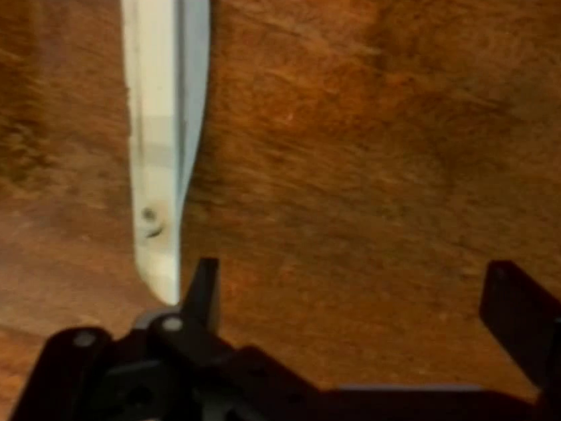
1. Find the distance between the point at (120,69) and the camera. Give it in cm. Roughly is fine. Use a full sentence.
Seen from the camera, the point at (120,69) lies at a depth of 19 cm.
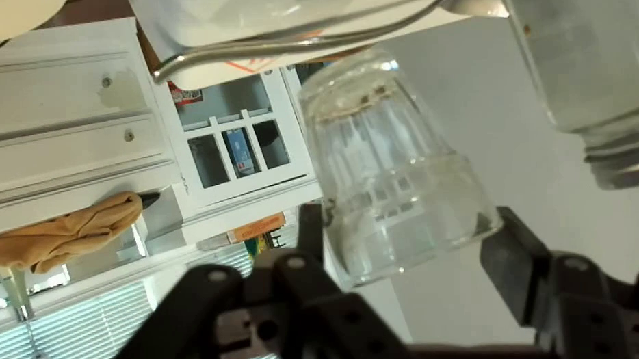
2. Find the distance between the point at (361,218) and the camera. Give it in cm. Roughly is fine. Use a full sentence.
Seen from the camera, the point at (361,218) lies at a depth of 15 cm.
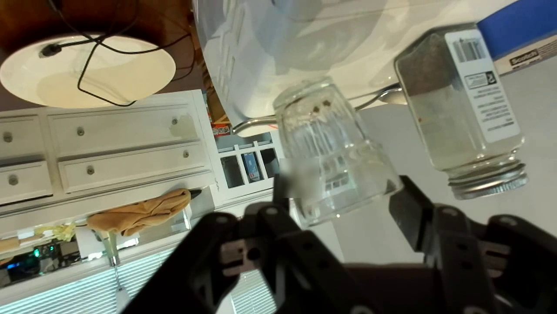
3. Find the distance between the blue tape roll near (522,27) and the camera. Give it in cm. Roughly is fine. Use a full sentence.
Seen from the camera, the blue tape roll near (522,27) lies at a depth of 19 cm.
